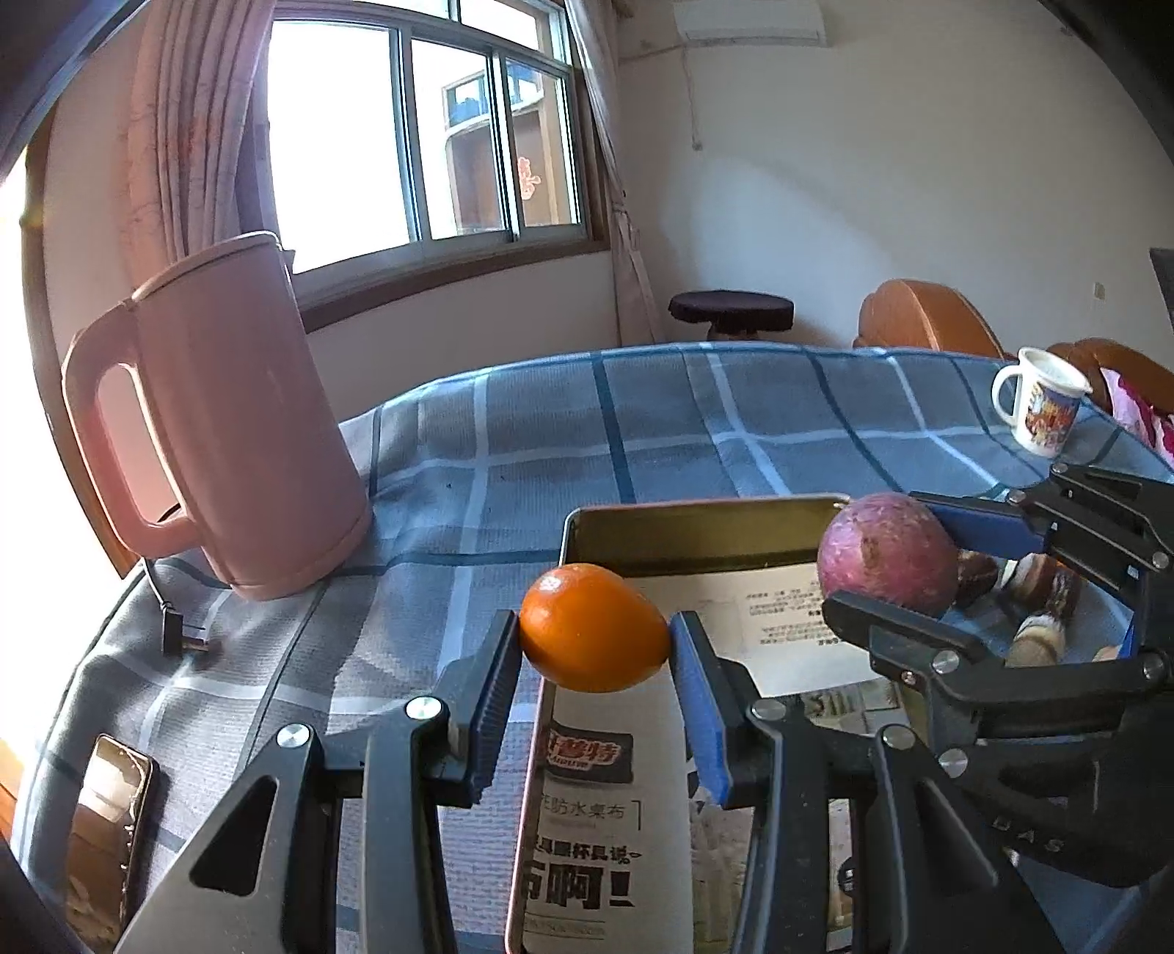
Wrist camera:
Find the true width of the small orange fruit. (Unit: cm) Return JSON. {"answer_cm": 3.8}
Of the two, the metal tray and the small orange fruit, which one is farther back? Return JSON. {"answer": "metal tray"}
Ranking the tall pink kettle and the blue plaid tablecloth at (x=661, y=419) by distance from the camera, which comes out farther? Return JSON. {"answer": "blue plaid tablecloth"}
